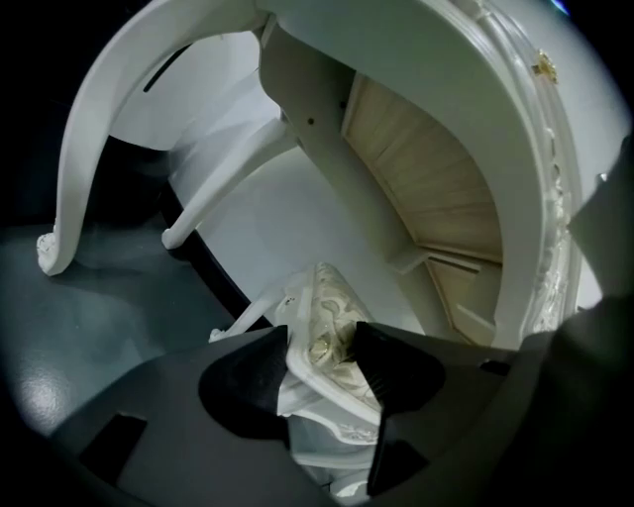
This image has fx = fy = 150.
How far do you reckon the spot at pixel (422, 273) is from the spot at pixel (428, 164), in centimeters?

About 30.0 centimeters

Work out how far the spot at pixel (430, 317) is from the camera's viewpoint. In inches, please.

About 15.9 inches

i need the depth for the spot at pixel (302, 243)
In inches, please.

About 17.7 inches

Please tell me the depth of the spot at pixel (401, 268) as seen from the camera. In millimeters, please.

About 311 millimeters

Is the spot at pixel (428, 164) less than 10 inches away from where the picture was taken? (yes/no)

Yes

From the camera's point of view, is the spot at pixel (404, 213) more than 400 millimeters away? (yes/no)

No

